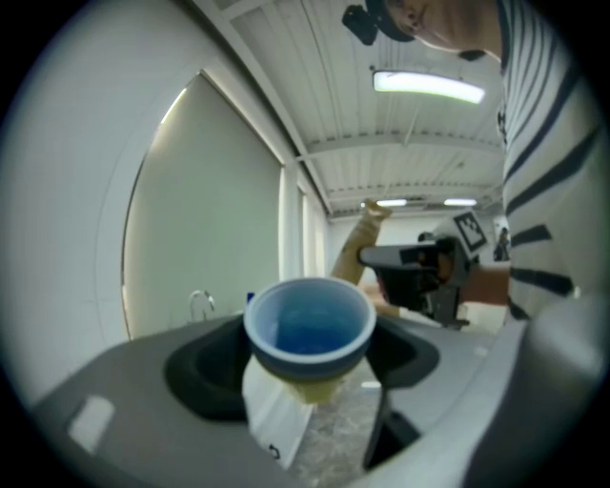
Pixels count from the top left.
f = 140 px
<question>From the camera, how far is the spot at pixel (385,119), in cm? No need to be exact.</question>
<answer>It's roughly 134 centimetres from the lens.</answer>
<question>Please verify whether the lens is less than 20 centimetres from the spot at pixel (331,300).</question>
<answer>Yes</answer>
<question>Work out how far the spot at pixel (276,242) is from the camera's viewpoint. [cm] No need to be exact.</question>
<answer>Depth: 170 centimetres.</answer>
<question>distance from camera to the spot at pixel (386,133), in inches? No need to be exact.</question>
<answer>That's 62 inches.</answer>
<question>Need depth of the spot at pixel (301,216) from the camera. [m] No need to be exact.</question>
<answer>2.60 metres, roughly.</answer>
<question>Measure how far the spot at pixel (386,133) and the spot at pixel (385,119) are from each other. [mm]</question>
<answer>Around 252 millimetres, point to point.</answer>
